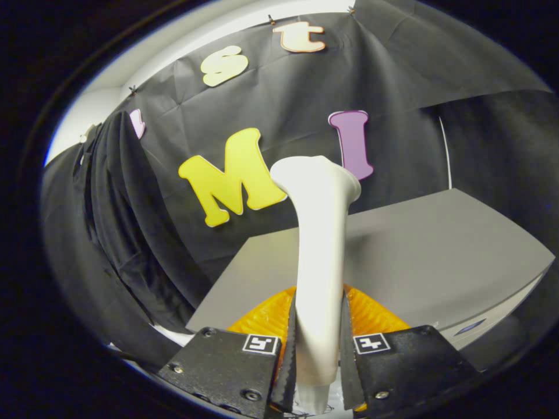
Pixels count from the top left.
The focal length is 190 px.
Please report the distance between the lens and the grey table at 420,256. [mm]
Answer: 169 millimeters.
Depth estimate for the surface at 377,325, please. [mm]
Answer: 69 millimeters.
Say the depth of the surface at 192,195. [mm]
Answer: 686 millimeters.
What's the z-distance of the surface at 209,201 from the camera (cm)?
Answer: 68.4 centimeters.
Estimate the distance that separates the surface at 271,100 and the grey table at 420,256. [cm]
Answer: 64.2 centimeters.
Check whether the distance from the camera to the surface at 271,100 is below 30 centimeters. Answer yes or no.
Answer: No.
